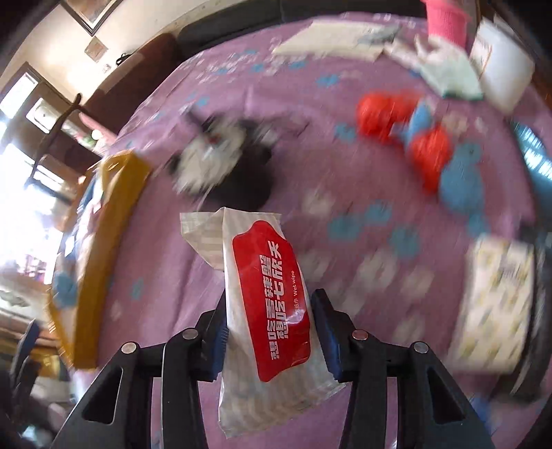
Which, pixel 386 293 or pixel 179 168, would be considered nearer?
pixel 386 293

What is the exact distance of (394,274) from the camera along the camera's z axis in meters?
0.11

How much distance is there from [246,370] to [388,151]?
0.568 feet

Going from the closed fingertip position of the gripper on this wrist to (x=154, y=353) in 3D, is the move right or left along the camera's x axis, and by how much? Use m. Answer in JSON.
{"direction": "left", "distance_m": 0.048}

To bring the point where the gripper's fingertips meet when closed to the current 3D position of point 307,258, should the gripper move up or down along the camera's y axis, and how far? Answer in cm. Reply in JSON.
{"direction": "up", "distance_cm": 2.3}

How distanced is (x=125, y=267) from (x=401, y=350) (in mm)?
265

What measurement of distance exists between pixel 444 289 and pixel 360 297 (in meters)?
0.06

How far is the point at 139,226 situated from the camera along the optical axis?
8.51 inches

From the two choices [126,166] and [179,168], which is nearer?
[179,168]

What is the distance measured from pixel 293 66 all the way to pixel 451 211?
0.892 feet

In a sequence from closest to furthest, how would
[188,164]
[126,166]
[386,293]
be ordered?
1. [386,293]
2. [188,164]
3. [126,166]

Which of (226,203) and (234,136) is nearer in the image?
(234,136)

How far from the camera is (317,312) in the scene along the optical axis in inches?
3.80

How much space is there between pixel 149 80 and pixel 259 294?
5.486ft

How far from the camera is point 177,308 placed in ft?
0.52

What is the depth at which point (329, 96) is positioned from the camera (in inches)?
7.14

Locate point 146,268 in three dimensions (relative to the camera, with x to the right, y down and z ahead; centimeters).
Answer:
(-12.9, 3.0, 18.9)

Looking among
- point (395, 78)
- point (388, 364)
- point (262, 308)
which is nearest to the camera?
point (388, 364)

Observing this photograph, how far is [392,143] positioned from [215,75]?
0.36m

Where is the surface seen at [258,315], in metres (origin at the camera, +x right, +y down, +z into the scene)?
(-0.006, 0.032, 0.086)

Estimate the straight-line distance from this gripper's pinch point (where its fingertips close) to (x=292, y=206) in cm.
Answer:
6.6

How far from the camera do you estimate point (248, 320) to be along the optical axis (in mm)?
83

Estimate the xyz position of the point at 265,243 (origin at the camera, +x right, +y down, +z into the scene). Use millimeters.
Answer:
(-3, 2, 102)

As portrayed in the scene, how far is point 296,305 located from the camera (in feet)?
0.32

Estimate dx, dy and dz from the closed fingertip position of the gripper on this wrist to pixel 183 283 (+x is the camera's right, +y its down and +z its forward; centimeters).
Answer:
(-7.6, 0.1, 3.6)

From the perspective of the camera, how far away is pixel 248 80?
24.7cm

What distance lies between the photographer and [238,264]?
0.09 m
